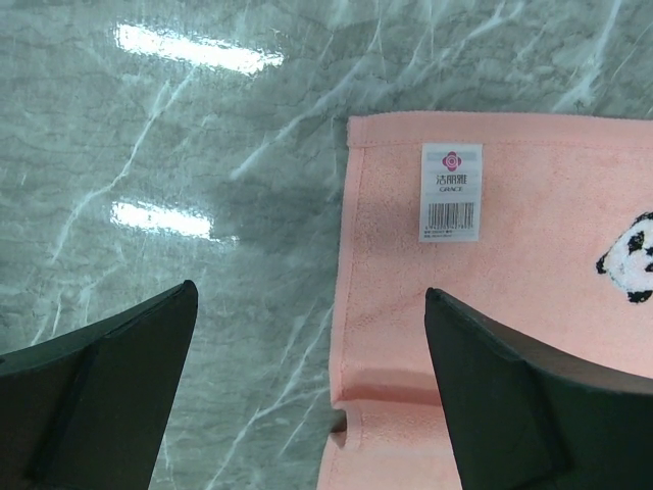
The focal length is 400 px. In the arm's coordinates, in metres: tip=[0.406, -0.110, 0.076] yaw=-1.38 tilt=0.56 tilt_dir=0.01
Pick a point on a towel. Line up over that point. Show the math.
Towel: at (556, 267)
Where the gripper would land: (301, 243)
Error right in the picture ≈ 0.145 m
Error up in the picture ≈ -0.018 m
Picture right, in the arm's axes = (cos(yaw), sin(yaw)) = (cos(-1.38), sin(-1.38)) = (0.190, -0.982)
Picture up, in the arm's axes = (-sin(yaw), cos(yaw)) = (0.982, 0.190)
Move = error right * picture right + error up * picture up = 0.145 * (0.190, -0.982) + (-0.018) * (0.982, 0.190) = (0.010, -0.146) m
New position = tip + move = (0.406, -0.110) + (0.010, -0.146) = (0.416, -0.256) m
Length of the move = sqrt(0.010^2 + (-0.146)^2) = 0.146 m
Lined up before moving (within 0.02 m)? 0.146 >= 0.02, so no
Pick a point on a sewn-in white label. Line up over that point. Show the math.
Sewn-in white label: at (452, 167)
Where the gripper would land: (301, 243)
Error right in the picture ≈ 0.076 m
Error up in the picture ≈ 0.039 m
Picture right, in the arm's axes = (cos(yaw), sin(yaw)) = (cos(-1.38), sin(-1.38)) = (0.190, -0.982)
Picture up, in the arm's axes = (-sin(yaw), cos(yaw)) = (0.982, 0.190)
Move = error right * picture right + error up * picture up = 0.076 * (0.190, -0.982) + 0.039 * (0.982, 0.190) = (0.053, -0.067) m
New position = tip + move = (0.406, -0.110) + (0.053, -0.067) = (0.459, -0.177) m
Length of the move = sqrt(0.053^2 + (-0.067)^2) = 0.085 m
Lined up before moving (within 0.02 m)? 0.085 >= 0.02, so no
